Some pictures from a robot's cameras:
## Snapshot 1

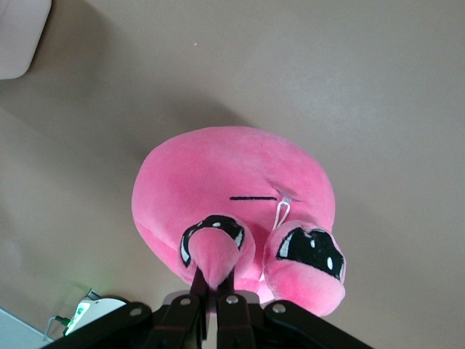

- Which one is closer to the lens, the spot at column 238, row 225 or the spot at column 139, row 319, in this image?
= spot at column 139, row 319
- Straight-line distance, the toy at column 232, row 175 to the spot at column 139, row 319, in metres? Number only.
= 0.14
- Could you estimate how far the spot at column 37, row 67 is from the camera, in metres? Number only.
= 0.51
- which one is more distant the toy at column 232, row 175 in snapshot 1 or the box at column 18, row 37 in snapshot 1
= box
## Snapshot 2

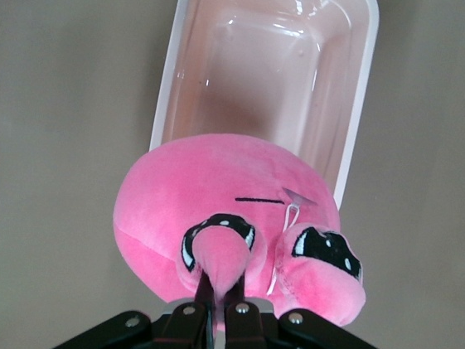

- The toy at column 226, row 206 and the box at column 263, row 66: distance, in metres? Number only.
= 0.36
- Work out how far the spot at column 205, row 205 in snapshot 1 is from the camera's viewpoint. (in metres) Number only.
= 0.21
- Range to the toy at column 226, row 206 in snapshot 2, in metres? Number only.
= 0.20
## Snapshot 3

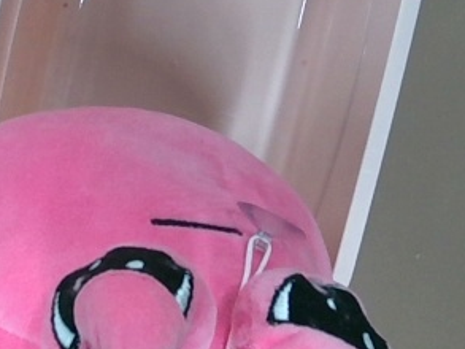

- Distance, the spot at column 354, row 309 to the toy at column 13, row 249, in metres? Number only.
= 0.11
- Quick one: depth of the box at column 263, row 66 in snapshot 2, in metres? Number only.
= 0.50
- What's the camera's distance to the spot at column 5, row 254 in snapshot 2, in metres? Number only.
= 0.52
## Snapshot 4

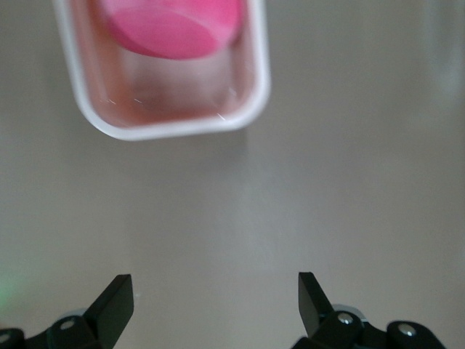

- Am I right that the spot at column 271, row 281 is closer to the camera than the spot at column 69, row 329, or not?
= no
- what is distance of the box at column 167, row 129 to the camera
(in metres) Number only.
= 0.35
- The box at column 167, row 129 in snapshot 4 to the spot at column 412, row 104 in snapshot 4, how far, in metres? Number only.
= 0.45
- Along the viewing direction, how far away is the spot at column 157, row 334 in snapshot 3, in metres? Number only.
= 0.15
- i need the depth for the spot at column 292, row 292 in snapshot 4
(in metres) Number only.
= 0.56
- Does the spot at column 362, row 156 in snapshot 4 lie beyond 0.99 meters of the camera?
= no
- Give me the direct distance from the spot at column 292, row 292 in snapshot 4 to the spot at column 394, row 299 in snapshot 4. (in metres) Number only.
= 0.22
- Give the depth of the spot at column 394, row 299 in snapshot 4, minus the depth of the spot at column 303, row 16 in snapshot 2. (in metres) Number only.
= 0.10
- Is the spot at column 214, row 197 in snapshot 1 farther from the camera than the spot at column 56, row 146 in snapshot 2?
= no
